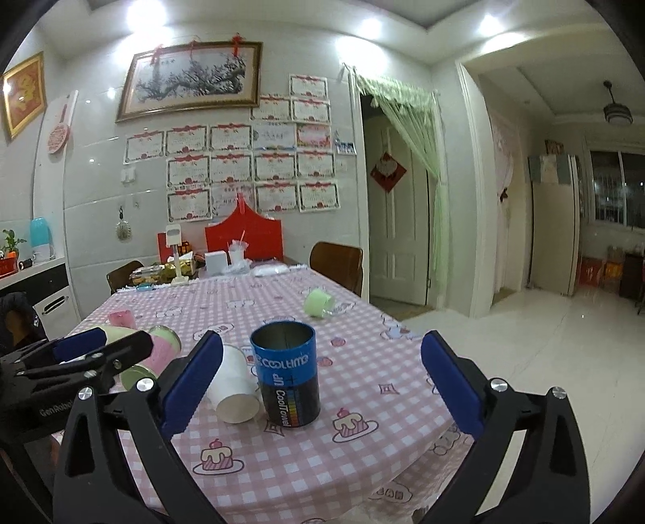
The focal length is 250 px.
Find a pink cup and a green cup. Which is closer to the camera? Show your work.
Pink cup: pixel (121, 319), depth ≈ 37.6 cm
Green cup: pixel (319, 302), depth ≈ 52.0 cm
Compare the depths: 37.6 < 52.0
Closer: pink cup
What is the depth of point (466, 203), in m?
1.841
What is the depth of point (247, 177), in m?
1.385
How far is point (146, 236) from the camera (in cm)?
120.1
